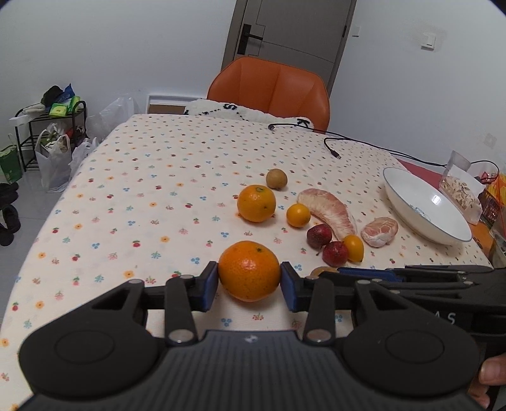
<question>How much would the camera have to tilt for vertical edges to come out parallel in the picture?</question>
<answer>approx. 35°</answer>
